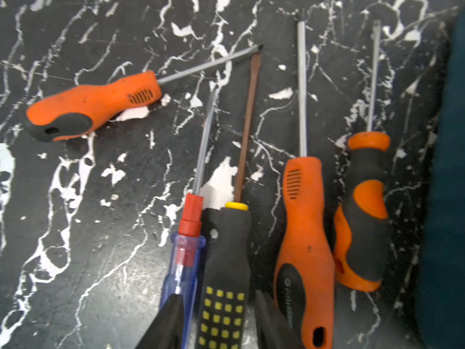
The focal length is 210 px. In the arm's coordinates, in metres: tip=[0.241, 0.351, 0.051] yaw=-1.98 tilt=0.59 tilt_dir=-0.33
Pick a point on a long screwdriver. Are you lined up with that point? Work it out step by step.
Long screwdriver: pixel (72, 113)
Spot straight below the gripper: (222, 294)
Error right in the picture ≈ -0.093 m
Error up in the picture ≈ 0.096 m
Picture right, in the arm's axes = (cos(yaw), sin(yaw)) = (cos(-1.98), sin(-1.98)) = (-0.398, -0.917)
Picture up, in the arm's axes = (-sin(yaw), cos(yaw)) = (0.917, -0.398)
Move = error right · picture right + error up · picture up = -0.093 · (-0.398, -0.917) + 0.096 · (0.917, -0.398) = (0.125, 0.047) m
New position = tip + move = (0.241, 0.351) + (0.125, 0.047) = (0.366, 0.398) m
Length of the move = √(0.125² + 0.047²) = 0.134 m
Lined up (within 0.02 m)? 0.134 ≥ 0.02, so no
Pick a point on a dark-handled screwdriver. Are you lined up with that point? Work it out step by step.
Dark-handled screwdriver: pixel (362, 228)
Spot straight below the gripper: (222, 294)
Error right in the picture ≈ 0.073 m
Error up in the picture ≈ 0.032 m
Picture right, in the arm's axes = (cos(yaw), sin(yaw)) = (cos(-1.98), sin(-1.98)) = (-0.398, -0.917)
Picture up, in the arm's axes = (-sin(yaw), cos(yaw)) = (0.917, -0.398)
Move = error right · picture right + error up · picture up = 0.073 · (-0.398, -0.917) + 0.032 · (0.917, -0.398) = (0.000, -0.080) m
New position = tip + move = (0.241, 0.351) + (0.000, -0.080) = (0.241, 0.271) m
Length of the move = √(0.000² + (-0.080)²) = 0.080 m
Lined up (within 0.02 m)? 0.080 ≥ 0.02, so no
